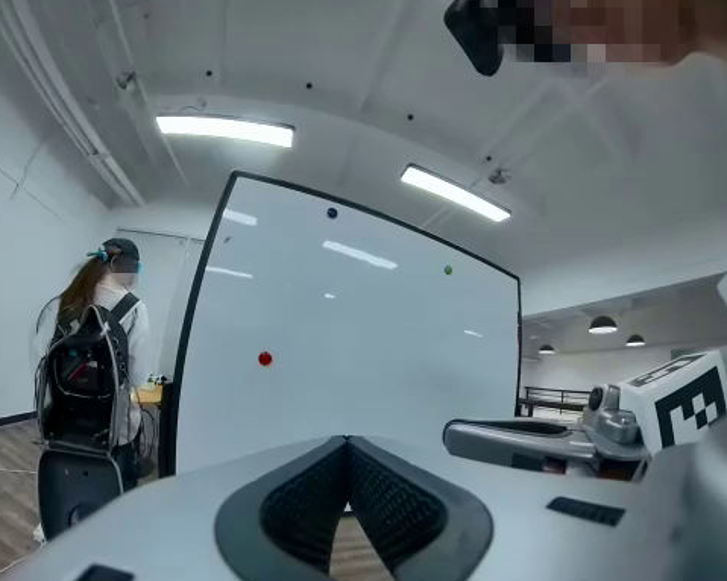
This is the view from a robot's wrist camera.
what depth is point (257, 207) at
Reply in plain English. Point (257, 207) sits about 533 mm away.
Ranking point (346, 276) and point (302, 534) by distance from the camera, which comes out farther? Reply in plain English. I think point (346, 276).
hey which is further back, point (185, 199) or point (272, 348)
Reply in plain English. Point (185, 199), it's more distant.
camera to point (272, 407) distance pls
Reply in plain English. I'd say 448 mm.
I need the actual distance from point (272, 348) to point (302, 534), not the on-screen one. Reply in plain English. About 466 mm, straight-line.
